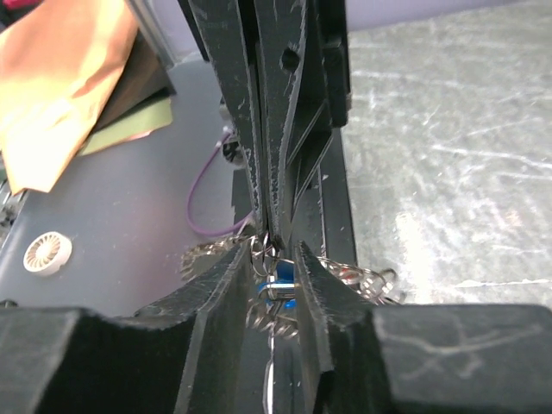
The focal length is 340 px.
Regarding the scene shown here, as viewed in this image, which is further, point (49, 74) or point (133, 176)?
point (49, 74)

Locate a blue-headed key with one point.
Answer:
(283, 278)

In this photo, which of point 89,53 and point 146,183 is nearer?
point 146,183

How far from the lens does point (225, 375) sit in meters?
0.093

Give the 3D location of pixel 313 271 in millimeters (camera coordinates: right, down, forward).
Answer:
(10, 20, 104)

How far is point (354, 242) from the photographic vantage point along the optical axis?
0.420 meters

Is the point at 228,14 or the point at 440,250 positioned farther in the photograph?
the point at 440,250

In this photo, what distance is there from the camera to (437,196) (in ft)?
1.396

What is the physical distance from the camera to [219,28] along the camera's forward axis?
0.452 feet

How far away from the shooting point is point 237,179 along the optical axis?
0.499 meters

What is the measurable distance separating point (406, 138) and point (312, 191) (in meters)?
0.157

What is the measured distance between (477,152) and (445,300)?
0.212 metres

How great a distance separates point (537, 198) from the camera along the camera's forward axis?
396 millimetres

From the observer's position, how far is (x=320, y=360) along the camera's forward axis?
54 millimetres

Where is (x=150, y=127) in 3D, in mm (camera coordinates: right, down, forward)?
(-237, -141, 605)

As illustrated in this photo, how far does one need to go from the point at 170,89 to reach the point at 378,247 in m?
0.494

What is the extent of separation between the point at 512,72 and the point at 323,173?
1.094ft

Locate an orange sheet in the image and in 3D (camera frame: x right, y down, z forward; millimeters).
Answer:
(60,78), at (-424, -244, 641)

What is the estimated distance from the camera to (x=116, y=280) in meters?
0.452
